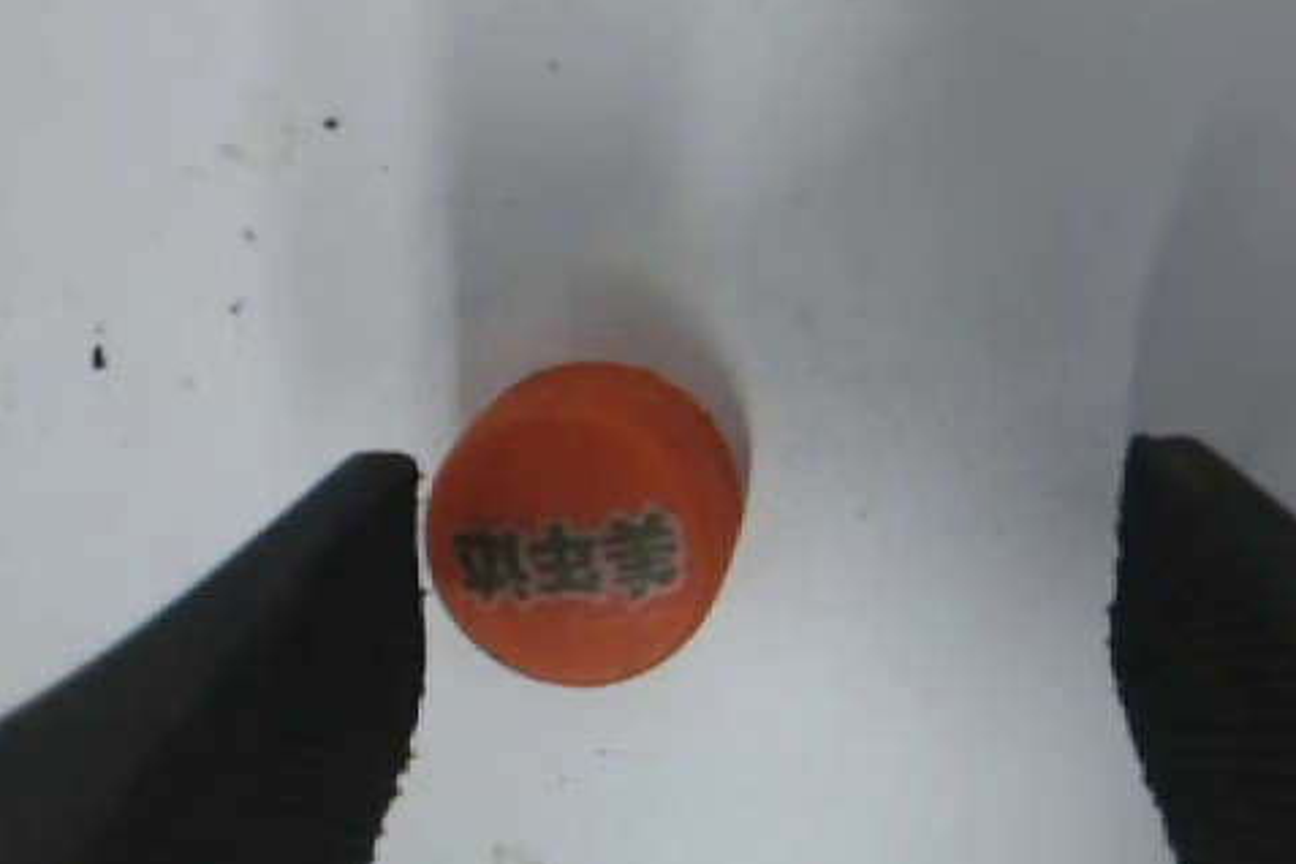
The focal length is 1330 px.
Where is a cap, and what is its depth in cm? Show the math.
Pixel: (585, 520)
Edges: (495, 659), (677, 385)
Apparent size = sqrt((677 - 495)^2 + (659 - 385)^2) = 329 px
Physical size ≈ 3.1 cm
Depth = focal length * physical size / apparent size = 1330 * 3.1 / 329 = 12.5 cm
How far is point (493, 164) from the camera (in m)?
0.127
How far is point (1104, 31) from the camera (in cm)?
11.5
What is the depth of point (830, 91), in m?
0.120
